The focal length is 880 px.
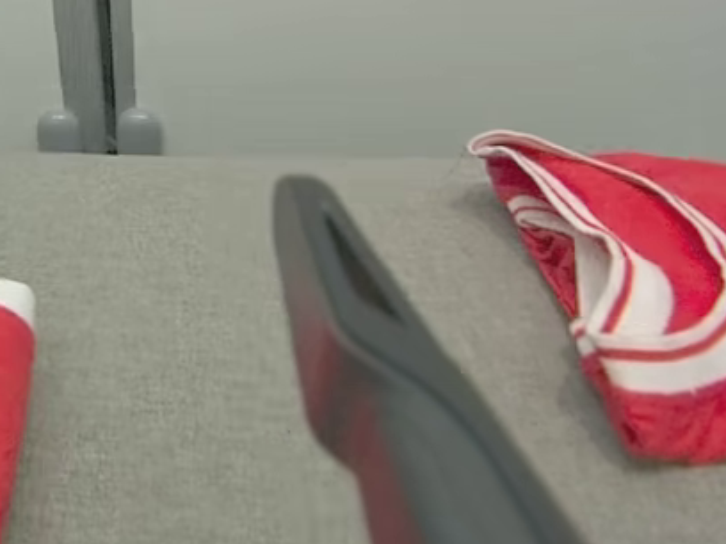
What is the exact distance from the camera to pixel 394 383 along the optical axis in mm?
83

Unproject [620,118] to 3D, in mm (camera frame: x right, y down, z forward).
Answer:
(202, -129, 779)

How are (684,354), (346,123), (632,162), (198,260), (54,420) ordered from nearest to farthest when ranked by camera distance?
(54,420), (684,354), (198,260), (632,162), (346,123)

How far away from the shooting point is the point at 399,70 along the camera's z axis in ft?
2.40

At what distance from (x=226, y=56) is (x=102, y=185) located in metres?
0.32

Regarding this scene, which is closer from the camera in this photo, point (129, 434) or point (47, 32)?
point (129, 434)

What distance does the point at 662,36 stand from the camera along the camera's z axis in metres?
0.74

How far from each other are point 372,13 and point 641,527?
0.50 m

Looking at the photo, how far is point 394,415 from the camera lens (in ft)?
0.27

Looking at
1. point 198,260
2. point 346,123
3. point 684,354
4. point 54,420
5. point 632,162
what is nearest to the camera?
point 54,420

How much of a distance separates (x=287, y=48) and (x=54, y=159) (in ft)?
1.00

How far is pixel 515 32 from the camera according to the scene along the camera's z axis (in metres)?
0.72

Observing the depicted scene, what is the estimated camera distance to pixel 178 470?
276 millimetres

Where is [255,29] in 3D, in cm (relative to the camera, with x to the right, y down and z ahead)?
(-8.4, -19.7, 69.6)

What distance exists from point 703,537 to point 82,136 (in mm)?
583

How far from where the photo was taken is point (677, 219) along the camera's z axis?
15.21 inches

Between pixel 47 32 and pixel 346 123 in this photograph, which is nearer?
pixel 47 32

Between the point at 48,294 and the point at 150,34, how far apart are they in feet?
1.35

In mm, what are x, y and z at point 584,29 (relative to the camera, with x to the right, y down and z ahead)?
(167, -191, 728)

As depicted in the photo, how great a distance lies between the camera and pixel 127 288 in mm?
346

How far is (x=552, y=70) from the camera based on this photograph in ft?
2.45

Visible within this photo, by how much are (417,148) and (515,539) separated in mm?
711

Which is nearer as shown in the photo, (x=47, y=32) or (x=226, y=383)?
(x=226, y=383)
